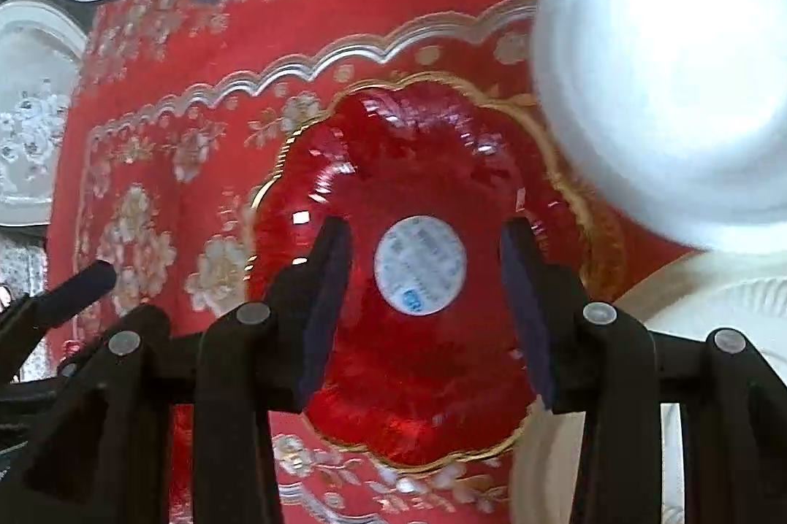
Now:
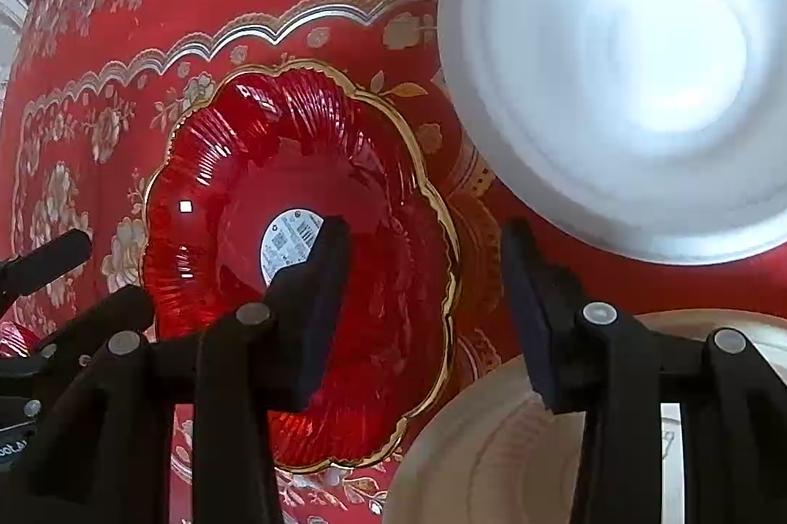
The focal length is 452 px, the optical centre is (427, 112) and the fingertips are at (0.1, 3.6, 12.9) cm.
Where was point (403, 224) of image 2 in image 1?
[540, 221]
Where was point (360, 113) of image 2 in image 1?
[490, 120]
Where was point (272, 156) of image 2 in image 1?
[393, 166]
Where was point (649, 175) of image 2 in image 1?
[715, 183]
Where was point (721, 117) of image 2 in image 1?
[773, 132]
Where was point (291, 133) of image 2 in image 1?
[413, 143]
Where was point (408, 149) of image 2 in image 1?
[542, 152]
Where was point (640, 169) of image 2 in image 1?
[707, 178]
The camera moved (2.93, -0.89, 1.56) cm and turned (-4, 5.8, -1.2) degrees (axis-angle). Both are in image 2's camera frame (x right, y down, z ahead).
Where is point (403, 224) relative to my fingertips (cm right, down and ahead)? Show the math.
In image 1: (540, 221)
Lens distortion: small
With the camera's turn undone = (540, 221) rotated by (4, -5.8, 1.2) degrees = (489, 188)
Parallax in x = 489 − 403 = 86 px
Pixels from centre = 489 − 427 = 62 px
Depth = (focal length × move right − pixels from centre × move ahead) / parallax = (452 × 2.93 − 62 × 1.56) / 86 = (1324.36 − 96.72) / 86 = 1227.64 / 86 = 14.3 cm
Right of the camera = (x − centre x) × depth / focal length = (403 − 427) × 14.3 / 452 = -0.8 cm
Down from the camera = (y − centre y) × depth / focal length = (224 − 112) × 14.3 / 452 = 3.5 cm
Offset = (right, down, depth) − fingertips = (-0.8, 3.5, 14.3) − (0.1, 3.6, 12.9) = (-0.9, -0.1, 1.4) cm
Would the fingertips close on that exact spot? maybe
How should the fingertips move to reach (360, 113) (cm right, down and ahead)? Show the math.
In image 1: (490, 120)
Lens distortion: small
With the camera's turn undone = (490, 120) rotated by (4, -5.8, 1.2) degrees = (444, 89)
Parallax in x = 444 − 360 = 84 px
Pixels from centre = 444 − 427 = 17 px
Depth = (focal length × move right − pixels from centre × move ahead) / parallax = (452 × 2.93 − 17 × 1.56) / 84 = (1324.36 − 26.52) / 84 = 1297.84 / 84 = 15.5 cm
Right of the camera = (x − centre x) × depth / focal length = (360 − 427) × 15.5 / 452 = -2.3 cm
Down from the camera = (y − centre y) × depth / focal length = (113 − 112) × 15.5 / 452 = 0.0 cm
Offset = (right, down, depth) − fingertips = (-2.3, 0.0, 15.5) − (0.1, 3.6, 12.9) = (-2.4, -3.6, 2.6) cm
Would the fingertips close on that exact spot? no
